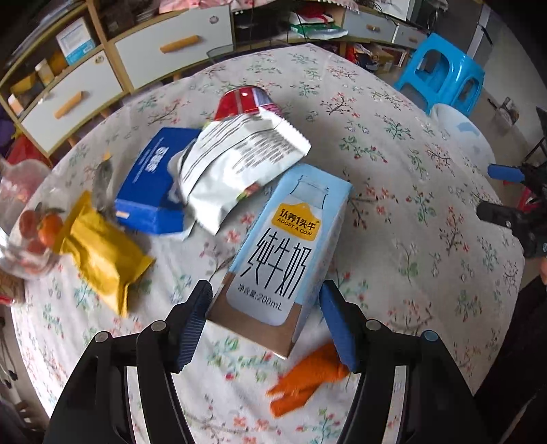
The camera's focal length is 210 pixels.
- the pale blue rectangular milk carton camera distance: 10.4 cm.
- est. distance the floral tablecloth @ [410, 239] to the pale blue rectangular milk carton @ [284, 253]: 12.6 cm.
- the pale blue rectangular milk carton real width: 4.6 cm.
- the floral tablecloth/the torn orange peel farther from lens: The floral tablecloth.
